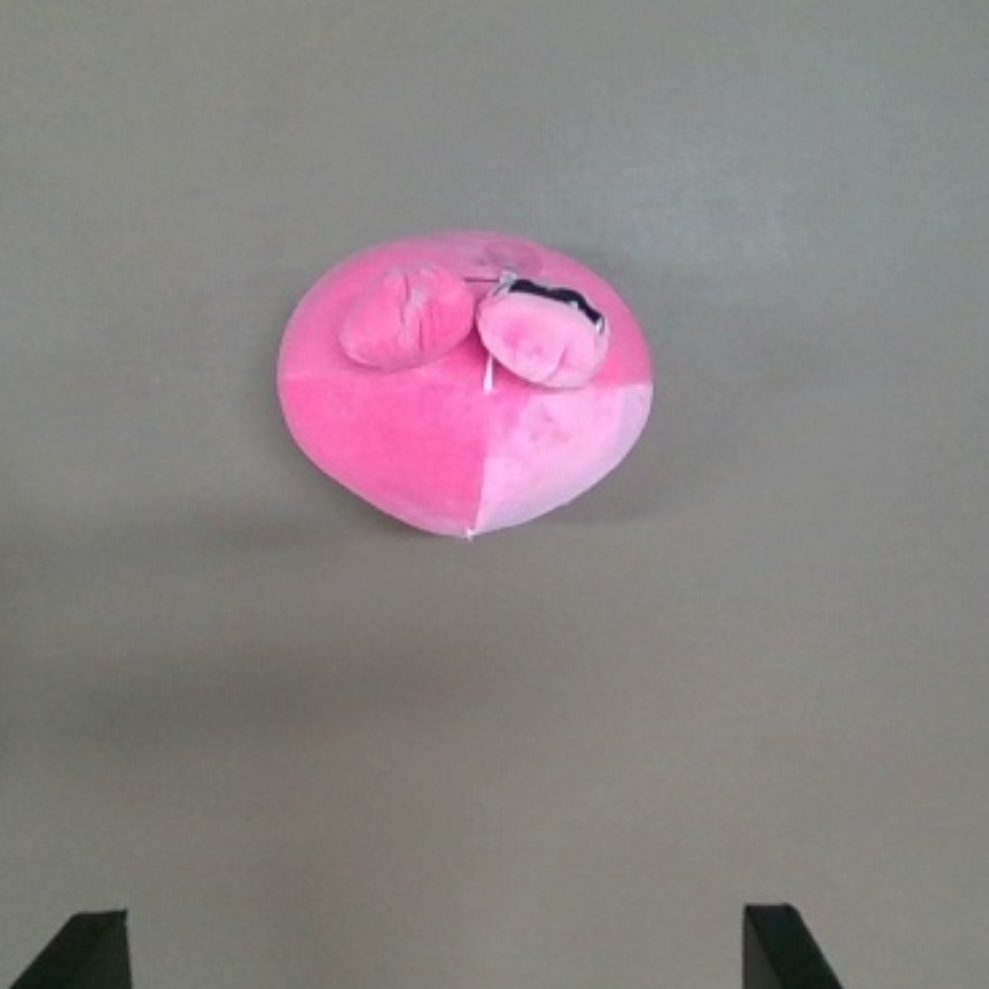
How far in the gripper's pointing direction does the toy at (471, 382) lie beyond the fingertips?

Depth-wise, along the approach, the toy at (471, 382) lies in front of the fingers by 29.5 cm.

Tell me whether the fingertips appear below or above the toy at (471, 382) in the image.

In the image, the fingertips are below the toy at (471, 382).

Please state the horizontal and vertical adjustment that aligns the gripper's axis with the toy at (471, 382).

Aligning the claw with the toy at (471, 382) in the gripper's frame takes 0.1 cm left and 9.8 cm up.

